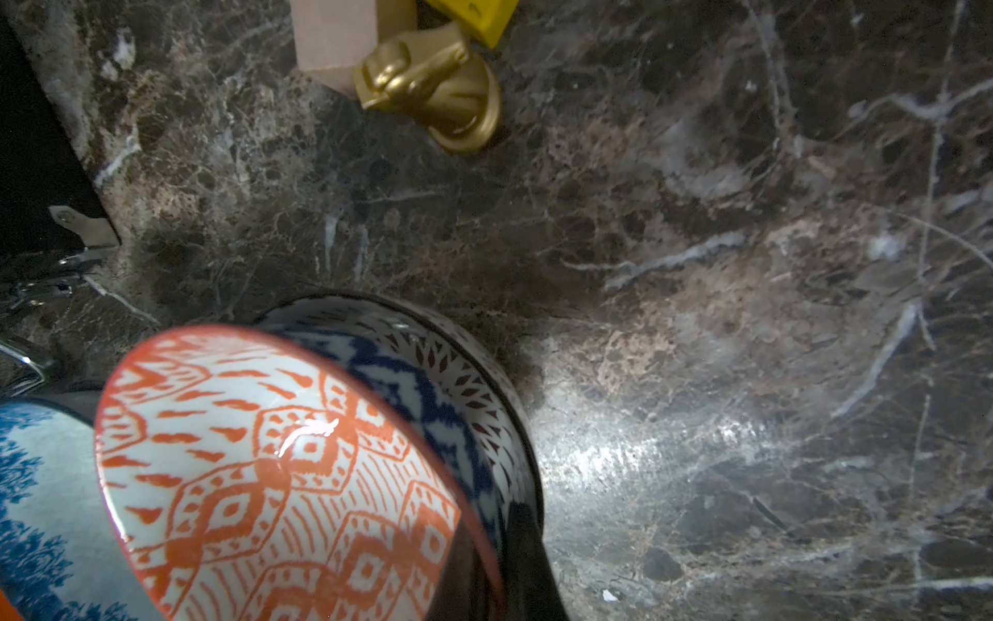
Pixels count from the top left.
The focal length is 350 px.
> Not the length, the width: how wide is the gold chess knight at (422, 76)?
27 mm
> In terms of distance to the camera, which is greater: the yellow block at (481, 22) or the gold chess knight at (422, 76)?
The more distant is the yellow block.
> Say the depth of the tan block at (339, 29).
108 mm.
